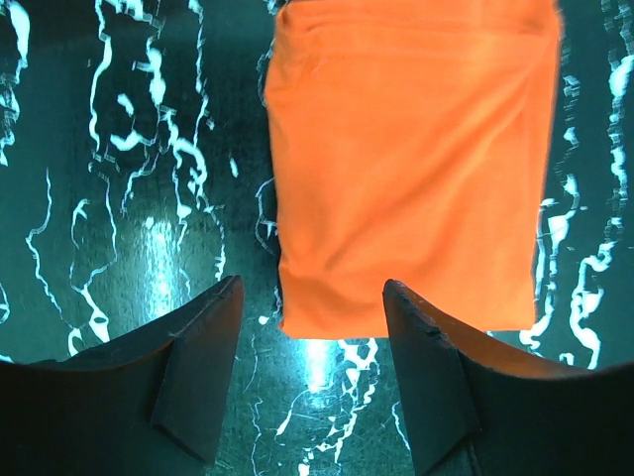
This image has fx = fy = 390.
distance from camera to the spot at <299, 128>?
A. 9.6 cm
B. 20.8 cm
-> B
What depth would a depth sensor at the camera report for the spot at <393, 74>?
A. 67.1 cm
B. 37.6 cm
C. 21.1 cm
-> C
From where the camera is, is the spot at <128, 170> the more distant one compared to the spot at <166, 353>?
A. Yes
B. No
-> A
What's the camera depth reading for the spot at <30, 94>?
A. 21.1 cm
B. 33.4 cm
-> A
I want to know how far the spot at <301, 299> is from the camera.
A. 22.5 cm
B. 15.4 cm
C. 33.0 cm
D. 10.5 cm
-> A
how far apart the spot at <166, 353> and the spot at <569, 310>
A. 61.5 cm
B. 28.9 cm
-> B
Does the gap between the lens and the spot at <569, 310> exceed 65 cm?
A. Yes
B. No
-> B
